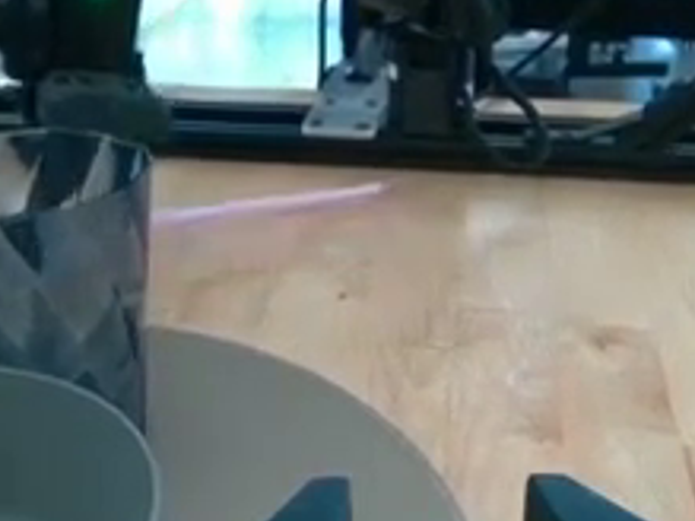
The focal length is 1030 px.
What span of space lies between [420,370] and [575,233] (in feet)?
0.655

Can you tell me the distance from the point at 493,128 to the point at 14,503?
0.495 m

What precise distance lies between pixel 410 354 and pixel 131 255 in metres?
0.171

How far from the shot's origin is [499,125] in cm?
76.2

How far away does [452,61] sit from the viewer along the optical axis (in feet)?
2.303

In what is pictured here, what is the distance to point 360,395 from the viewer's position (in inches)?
18.41

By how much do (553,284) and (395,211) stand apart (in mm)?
135

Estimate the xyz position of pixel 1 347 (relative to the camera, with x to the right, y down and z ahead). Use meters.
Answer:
(-0.125, 0.032, 0.369)

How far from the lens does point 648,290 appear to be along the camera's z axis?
56.9 centimetres

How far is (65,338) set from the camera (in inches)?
14.60

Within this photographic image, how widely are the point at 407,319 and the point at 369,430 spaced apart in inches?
4.26

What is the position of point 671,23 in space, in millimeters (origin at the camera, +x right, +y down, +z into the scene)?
(364, -264, 1183)

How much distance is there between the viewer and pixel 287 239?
0.632 meters

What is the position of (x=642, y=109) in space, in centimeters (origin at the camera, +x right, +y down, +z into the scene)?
(20.6, -10.4, 73.0)

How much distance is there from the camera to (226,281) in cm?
57.3

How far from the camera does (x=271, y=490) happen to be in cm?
39.9

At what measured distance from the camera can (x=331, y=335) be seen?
1.703 feet

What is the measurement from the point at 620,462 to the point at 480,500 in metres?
0.065
